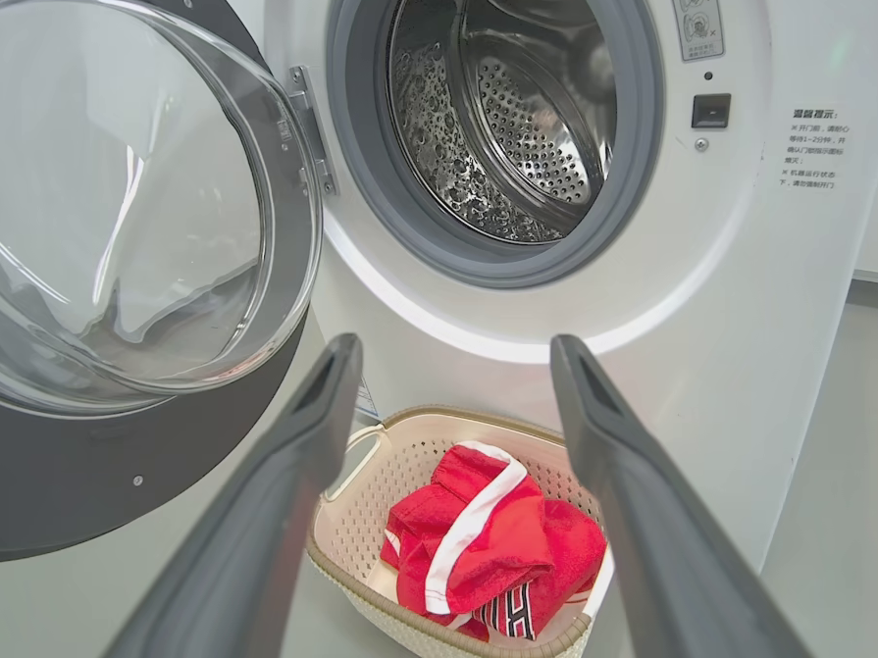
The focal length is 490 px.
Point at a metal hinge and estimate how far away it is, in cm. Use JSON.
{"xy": [300, 85], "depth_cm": 45.2}
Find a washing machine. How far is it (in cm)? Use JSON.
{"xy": [86, 115], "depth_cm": 27.7}
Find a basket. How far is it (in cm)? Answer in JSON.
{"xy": [413, 438], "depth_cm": 58.3}
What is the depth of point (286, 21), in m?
0.419
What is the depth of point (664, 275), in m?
0.362
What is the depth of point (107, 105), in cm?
28.5
